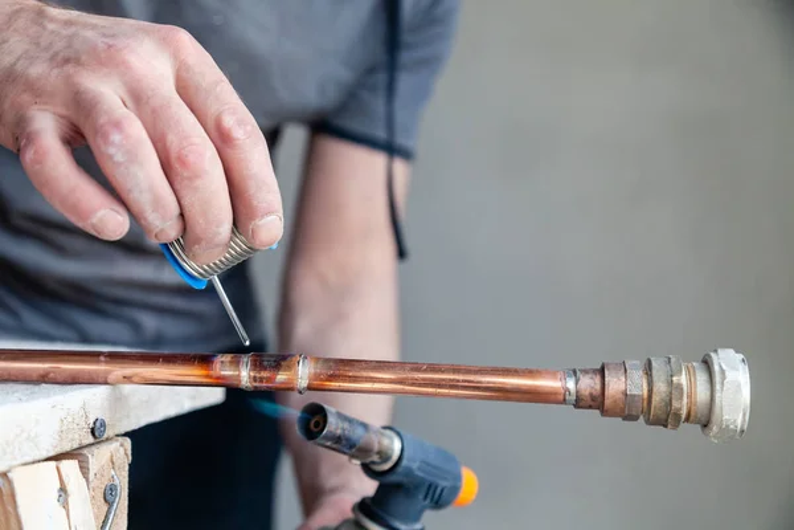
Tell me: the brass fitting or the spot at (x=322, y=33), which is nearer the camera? the brass fitting
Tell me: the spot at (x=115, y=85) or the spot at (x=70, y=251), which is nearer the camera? the spot at (x=115, y=85)
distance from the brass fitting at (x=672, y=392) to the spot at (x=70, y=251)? about 46 centimeters
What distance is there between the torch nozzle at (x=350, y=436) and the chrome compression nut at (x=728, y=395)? about 18 centimeters
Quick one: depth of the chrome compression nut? about 52 centimeters
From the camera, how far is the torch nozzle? about 58 centimeters
